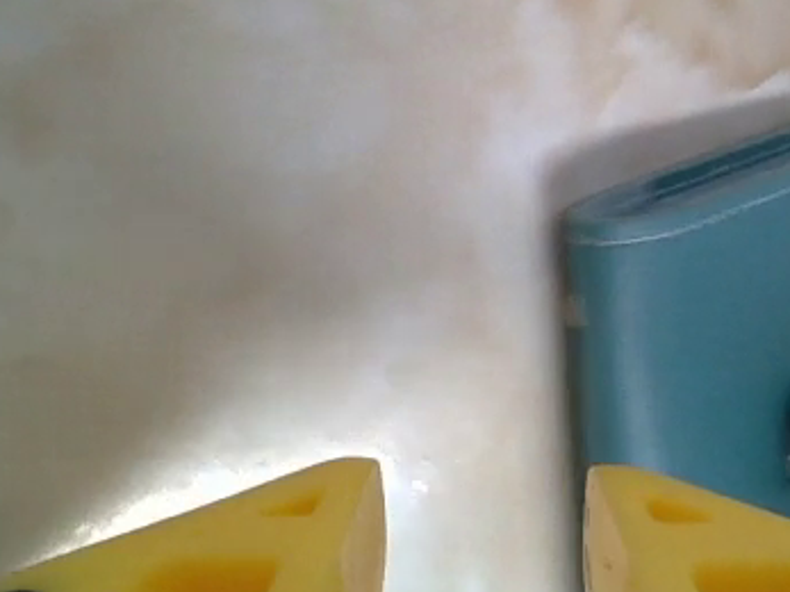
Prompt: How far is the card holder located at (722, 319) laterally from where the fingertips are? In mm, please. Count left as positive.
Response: -36

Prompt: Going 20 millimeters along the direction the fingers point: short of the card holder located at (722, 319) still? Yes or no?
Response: yes

